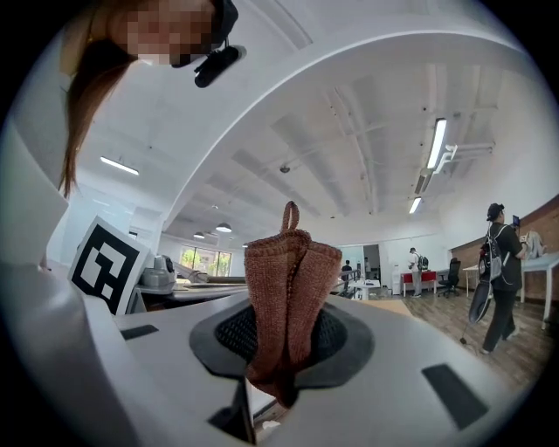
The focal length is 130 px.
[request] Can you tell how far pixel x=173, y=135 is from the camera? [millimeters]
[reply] 2317
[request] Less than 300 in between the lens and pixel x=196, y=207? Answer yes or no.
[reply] Yes
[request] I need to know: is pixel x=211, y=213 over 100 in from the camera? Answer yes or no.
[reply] Yes
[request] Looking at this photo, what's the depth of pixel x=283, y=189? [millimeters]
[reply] 4544
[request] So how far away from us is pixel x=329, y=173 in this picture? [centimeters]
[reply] 341.9
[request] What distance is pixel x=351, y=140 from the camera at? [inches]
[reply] 89.1
